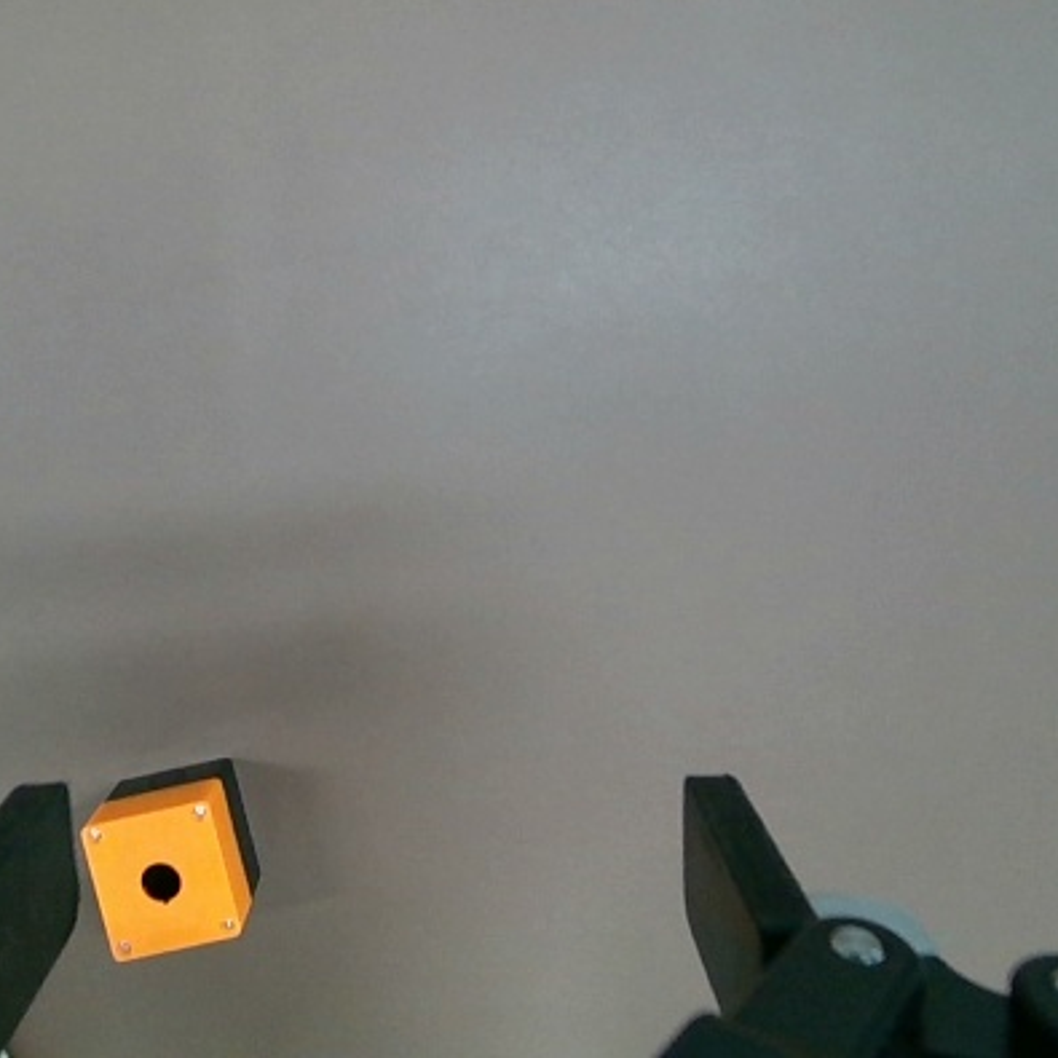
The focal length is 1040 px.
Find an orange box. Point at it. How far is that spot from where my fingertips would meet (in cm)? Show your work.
Where the fingertips would meet: at (380, 796), depth ≈ 16.4 cm
Orange box: at (170, 858), depth ≈ 55.3 cm
Ahead = object depth - fingertip depth = 55.3 - 16.4 = 38.9 cm
Right of the fingertips ≈ -13.9 cm
Down from the fingertips ≈ 17.6 cm
Total distance = √(ahead² + right² + down²) = √(38.9² + (-13.9)² + 17.6²) = 44.9 cm
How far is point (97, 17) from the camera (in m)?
0.59
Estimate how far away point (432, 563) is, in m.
0.61
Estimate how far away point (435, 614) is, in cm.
60.9
